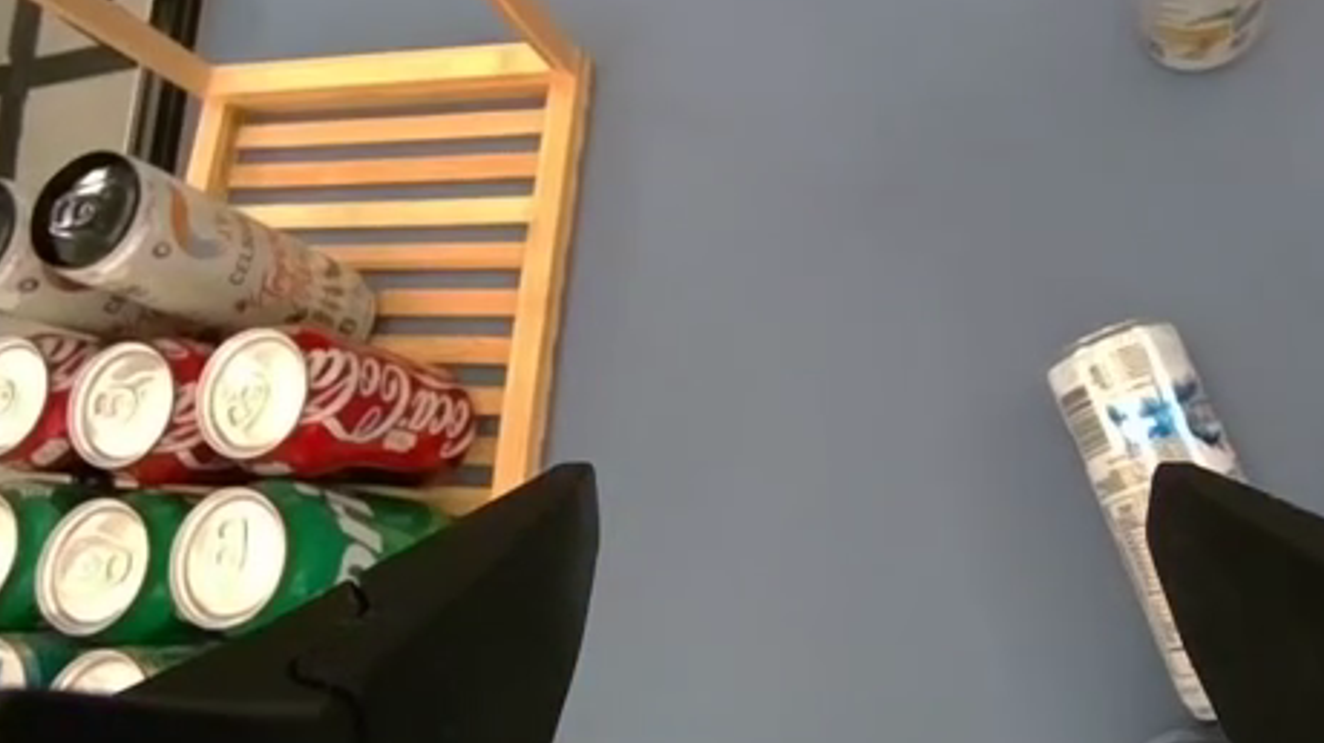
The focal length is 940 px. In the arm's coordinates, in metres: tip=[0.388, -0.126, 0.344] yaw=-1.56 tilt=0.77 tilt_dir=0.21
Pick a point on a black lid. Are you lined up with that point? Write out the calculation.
Black lid: at (84, 208)
Spot straight below the gripper: (962, 677)
Offset right in the picture ≈ -0.341 m
Offset up in the picture ≈ 0.178 m
Picture right, in the arm's axes = (cos(yaw), sin(yaw)) = (cos(-1.56), sin(-1.56)) = (0.011, -1.000)
Picture up, in the arm's axes = (-sin(yaw), cos(yaw)) = (1.000, 0.011)
Move = offset right * picture right + offset up * picture up = -0.341 * (0.011, -1.000) + 0.178 * (1.000, 0.011) = (0.174, 0.343) m
Goal = tip + move = (0.388, -0.126) + (0.174, 0.343) = (0.562, 0.217) m
Length of the move = sqrt(0.174^2 + 0.343^2) = 0.385 m
Lined up (within 0.02 m)? 0.385 >= 0.02, so no
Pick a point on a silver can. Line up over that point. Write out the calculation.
Silver can: at (1129, 390)
Spot straight below the gripper: (962, 677)
Offset right in the picture ≈ 0.076 m
Offset up in the picture ≈ 0.103 m
Picture right, in the arm's axes = (cos(yaw), sin(yaw)) = (cos(-1.56), sin(-1.56)) = (0.011, -1.000)
Picture up, in the arm's axes = (-sin(yaw), cos(yaw)) = (1.000, 0.011)
Move = offset right * picture right + offset up * picture up = 0.076 * (0.011, -1.000) + 0.103 * (1.000, 0.011) = (0.104, -0.075) m
Goal = tip + move = (0.388, -0.126) + (0.104, -0.075) = (0.492, -0.201) m
Length of the move = sqrt(0.104^2 + (-0.075)^2) = 0.128 m
Lined up to begin with (within 0.02 m)? 0.128 >= 0.02, so no
